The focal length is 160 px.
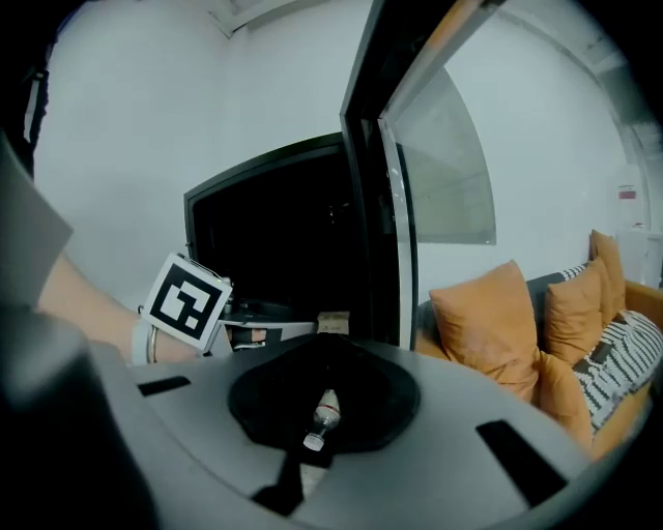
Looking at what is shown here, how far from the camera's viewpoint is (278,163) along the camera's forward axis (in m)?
0.20

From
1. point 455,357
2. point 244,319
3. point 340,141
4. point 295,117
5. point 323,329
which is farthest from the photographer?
point 295,117

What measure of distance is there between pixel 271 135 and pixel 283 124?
0.06m

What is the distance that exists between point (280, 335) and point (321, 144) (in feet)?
0.81

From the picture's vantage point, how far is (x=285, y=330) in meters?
0.17

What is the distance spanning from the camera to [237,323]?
0.13 metres

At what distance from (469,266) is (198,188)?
795mm

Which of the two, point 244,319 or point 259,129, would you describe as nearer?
point 244,319

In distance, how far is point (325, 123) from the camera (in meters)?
0.48

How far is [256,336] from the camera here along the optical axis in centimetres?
15.4

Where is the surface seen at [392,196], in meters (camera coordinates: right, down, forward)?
(0.049, -0.051, 0.116)

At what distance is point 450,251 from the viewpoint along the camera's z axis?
1.497 feet

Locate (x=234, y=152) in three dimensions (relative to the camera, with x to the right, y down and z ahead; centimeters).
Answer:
(-43.5, -48.3, 55.9)

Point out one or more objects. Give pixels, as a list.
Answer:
- bottle (321,412)

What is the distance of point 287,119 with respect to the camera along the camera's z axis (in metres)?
0.51

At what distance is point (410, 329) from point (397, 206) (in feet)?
0.36

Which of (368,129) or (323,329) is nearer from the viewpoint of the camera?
(368,129)

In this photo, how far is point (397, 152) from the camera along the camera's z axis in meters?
0.11
